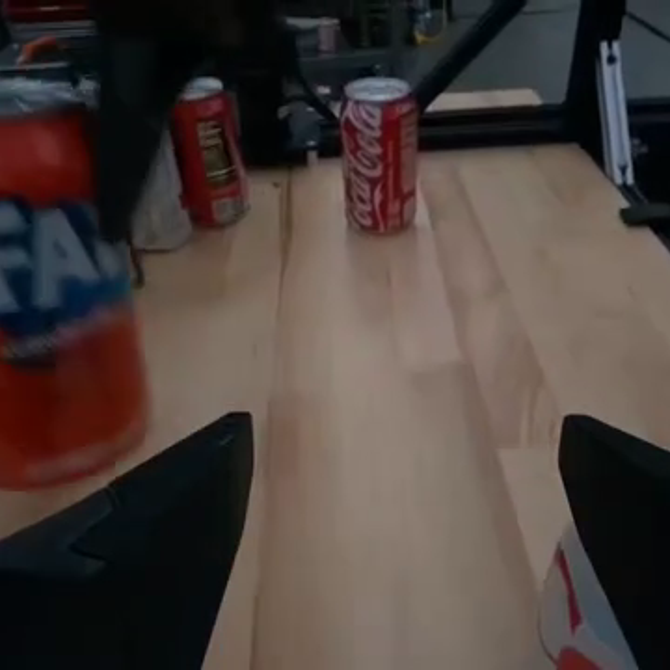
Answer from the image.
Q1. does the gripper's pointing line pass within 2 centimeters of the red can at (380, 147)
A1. No

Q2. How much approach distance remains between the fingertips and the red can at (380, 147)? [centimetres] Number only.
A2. 42

